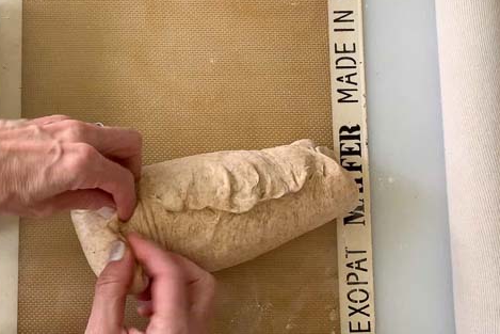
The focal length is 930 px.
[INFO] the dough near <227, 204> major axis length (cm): 21.0
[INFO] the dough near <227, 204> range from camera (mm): 686
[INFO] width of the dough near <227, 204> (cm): 8.3
